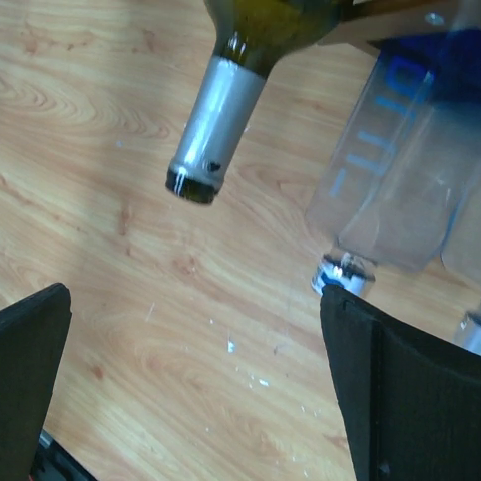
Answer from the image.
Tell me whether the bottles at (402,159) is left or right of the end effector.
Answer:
right
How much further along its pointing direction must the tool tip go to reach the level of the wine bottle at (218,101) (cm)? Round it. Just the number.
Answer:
10
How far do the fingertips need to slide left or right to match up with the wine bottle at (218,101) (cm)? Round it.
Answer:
right by 1
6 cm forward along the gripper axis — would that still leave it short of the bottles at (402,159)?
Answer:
yes
